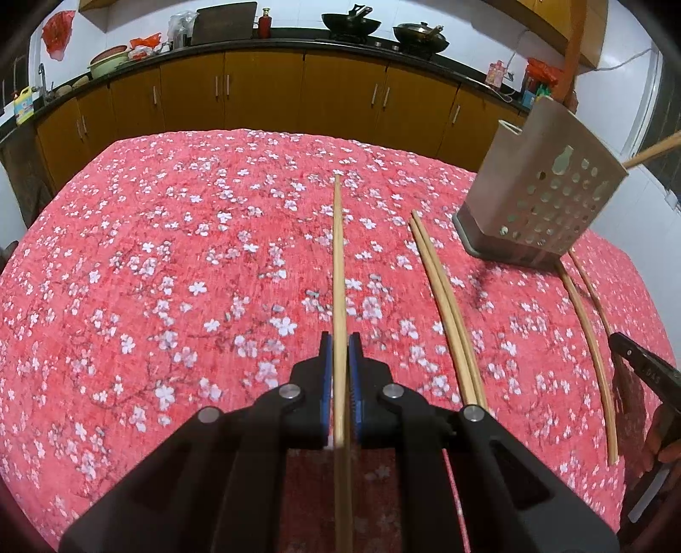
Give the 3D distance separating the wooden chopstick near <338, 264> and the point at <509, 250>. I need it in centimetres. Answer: Roughly 16 centimetres.
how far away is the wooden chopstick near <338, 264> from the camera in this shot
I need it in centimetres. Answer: The camera is 16 centimetres from the wooden chopstick near <338, 264>.
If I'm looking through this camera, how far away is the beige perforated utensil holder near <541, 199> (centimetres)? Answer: The camera is 15 centimetres from the beige perforated utensil holder near <541, 199>.
